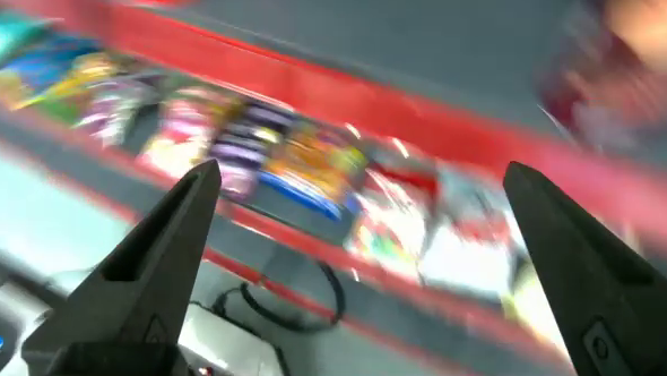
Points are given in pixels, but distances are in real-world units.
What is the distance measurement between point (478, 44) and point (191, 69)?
8.72 inches

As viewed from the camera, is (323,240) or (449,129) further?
(323,240)

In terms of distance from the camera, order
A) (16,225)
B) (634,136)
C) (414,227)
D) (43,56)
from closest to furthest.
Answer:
(634,136) < (414,227) < (43,56) < (16,225)

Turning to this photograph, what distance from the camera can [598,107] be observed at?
210mm

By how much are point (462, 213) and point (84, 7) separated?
550 mm

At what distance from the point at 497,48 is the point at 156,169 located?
0.648 meters

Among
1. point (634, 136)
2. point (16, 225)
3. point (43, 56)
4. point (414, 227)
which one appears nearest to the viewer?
point (634, 136)

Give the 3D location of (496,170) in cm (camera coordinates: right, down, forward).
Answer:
(11.0, -1.2, 25.2)

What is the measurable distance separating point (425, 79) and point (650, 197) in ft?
0.509

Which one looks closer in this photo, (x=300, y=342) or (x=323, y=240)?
(x=323, y=240)

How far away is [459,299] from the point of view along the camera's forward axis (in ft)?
2.007

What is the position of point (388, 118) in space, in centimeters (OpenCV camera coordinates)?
(3.8, -4.8, 26.0)

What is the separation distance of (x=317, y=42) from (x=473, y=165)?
142mm

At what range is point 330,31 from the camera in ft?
0.910

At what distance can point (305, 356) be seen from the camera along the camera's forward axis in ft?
3.218

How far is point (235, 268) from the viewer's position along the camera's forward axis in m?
1.033

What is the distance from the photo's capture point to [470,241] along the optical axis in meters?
0.600

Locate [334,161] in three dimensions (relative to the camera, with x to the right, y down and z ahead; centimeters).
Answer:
(0.1, -4.7, 66.8)

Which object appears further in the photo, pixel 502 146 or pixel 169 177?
pixel 169 177

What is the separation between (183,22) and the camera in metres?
0.287

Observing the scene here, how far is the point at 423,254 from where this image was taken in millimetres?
611

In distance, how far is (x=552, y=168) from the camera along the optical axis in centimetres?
23.8

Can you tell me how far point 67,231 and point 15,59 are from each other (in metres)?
0.588
